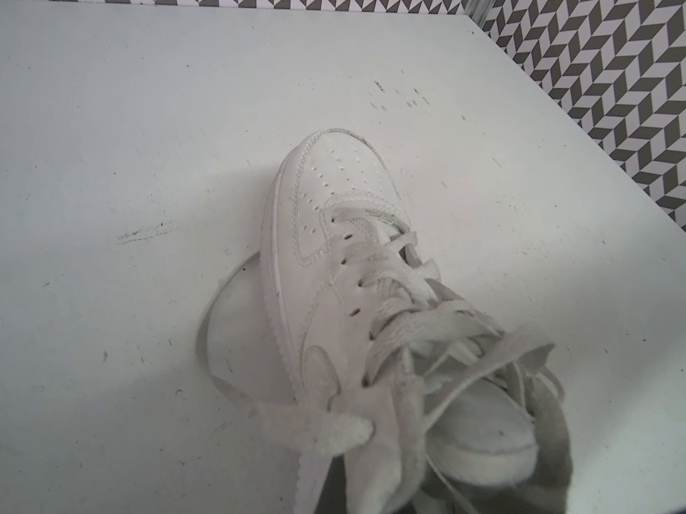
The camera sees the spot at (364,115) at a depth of 14.7 in.
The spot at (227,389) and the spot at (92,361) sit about 3.0 in from each other.
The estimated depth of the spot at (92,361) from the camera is 7.1 in.
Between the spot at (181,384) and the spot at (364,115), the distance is 12.4 in.
